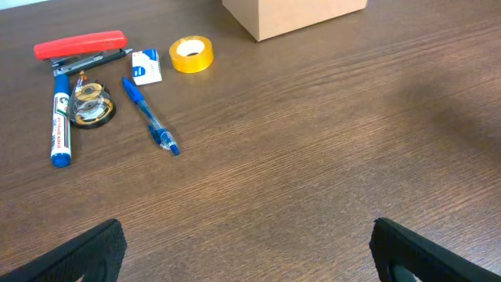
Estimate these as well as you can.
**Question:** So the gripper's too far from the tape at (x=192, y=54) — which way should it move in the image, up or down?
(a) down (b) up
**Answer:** b

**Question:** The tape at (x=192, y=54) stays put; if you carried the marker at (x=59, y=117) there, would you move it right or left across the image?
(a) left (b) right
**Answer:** b

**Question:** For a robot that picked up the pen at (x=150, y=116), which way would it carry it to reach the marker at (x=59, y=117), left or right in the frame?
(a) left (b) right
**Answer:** a

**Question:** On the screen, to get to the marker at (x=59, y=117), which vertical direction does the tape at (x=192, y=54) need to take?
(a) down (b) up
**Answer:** a

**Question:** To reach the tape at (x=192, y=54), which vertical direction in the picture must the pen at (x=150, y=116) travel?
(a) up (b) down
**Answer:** a

